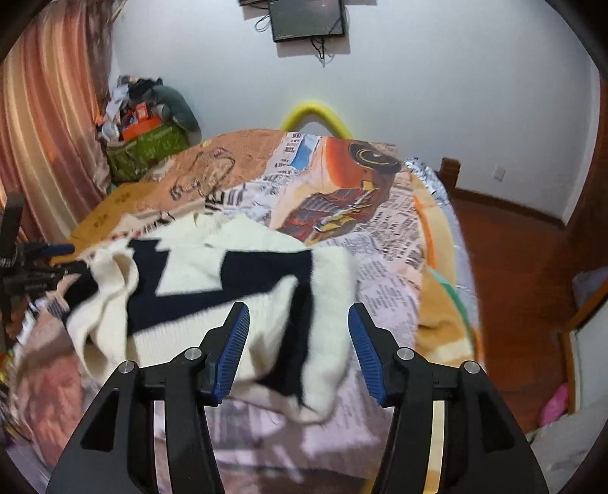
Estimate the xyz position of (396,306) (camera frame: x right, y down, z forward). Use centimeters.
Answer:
(10.0, 5.6, 22.0)

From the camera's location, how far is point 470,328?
234 millimetres

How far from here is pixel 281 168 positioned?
1.857 ft

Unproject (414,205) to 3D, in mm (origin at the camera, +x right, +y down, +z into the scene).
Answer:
(208, -83, 378)

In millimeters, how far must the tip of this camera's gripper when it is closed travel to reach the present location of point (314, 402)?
90

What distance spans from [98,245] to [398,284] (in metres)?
0.65

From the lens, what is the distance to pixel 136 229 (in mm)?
513

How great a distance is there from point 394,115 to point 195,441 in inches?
58.61

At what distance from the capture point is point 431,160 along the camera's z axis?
1233 mm

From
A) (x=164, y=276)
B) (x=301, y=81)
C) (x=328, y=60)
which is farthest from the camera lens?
(x=301, y=81)

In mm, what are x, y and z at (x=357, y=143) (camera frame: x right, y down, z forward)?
(174, -314, 613)

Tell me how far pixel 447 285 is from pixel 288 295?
20.7cm

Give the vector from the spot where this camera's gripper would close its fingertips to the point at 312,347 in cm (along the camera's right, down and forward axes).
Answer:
(1.1, 4.2, 5.2)

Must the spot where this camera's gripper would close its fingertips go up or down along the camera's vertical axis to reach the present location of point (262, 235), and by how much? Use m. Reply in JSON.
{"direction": "up", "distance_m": 0.060}

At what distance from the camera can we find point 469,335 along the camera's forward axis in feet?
0.71

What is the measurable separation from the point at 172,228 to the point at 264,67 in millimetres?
1289

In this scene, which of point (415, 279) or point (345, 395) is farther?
point (415, 279)

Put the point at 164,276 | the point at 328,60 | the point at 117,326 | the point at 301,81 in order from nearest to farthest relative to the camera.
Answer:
the point at 117,326
the point at 164,276
the point at 328,60
the point at 301,81

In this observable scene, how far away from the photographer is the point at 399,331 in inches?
7.92

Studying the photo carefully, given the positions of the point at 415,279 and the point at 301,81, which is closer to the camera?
the point at 415,279

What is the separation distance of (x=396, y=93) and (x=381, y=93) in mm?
91

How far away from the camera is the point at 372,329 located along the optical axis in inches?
3.60

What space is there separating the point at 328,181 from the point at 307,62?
103.6 cm

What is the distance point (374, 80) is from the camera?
1000 mm

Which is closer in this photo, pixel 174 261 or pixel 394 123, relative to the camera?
pixel 174 261

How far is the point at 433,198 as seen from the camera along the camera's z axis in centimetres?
47.7

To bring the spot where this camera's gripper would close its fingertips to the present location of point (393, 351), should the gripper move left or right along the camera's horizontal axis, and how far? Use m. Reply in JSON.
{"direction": "right", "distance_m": 0.035}
